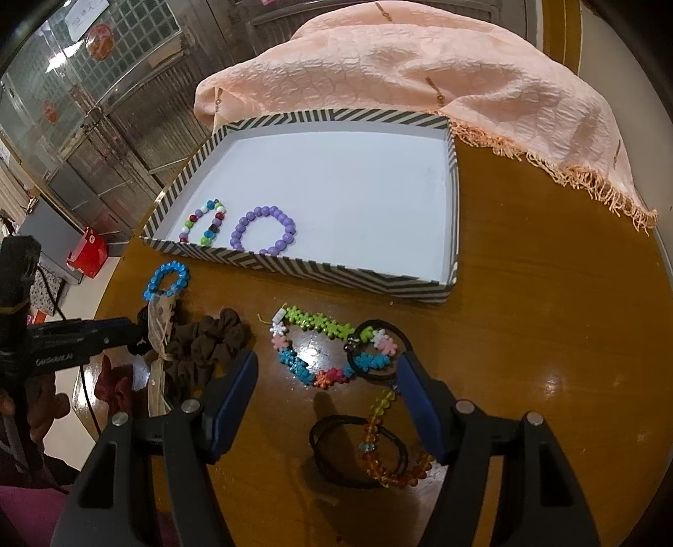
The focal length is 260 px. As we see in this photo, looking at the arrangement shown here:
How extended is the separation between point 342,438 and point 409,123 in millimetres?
331

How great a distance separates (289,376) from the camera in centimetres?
17.9

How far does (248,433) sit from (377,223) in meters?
0.203

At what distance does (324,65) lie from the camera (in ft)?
0.873

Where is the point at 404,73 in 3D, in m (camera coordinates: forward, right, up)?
(0.269, 0.116, 0.316)

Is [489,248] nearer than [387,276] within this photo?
No

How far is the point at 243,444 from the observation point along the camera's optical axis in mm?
161

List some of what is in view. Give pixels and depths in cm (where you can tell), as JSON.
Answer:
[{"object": "purple bracelet", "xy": [263, 229]}, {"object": "pink shawl", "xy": [420, 63]}, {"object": "multicolour bracelet", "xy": [206, 222]}, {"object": "striped tray", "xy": [303, 269], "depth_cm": 19.0}, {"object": "amber bracelet", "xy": [390, 458]}, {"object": "flower bracelet", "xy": [324, 349]}]

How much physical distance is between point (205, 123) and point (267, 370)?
0.553m

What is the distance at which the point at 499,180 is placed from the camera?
22.1 cm

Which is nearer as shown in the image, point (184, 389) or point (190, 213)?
point (184, 389)

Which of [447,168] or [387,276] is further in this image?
[447,168]

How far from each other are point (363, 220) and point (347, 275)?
75mm

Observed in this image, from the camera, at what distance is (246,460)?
0.507 ft

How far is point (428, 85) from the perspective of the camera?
0.271 m

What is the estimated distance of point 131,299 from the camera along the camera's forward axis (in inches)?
10.24

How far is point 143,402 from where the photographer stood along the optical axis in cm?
19.3

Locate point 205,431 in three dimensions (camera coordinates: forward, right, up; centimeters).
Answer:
(6.5, -3.7, -4.5)
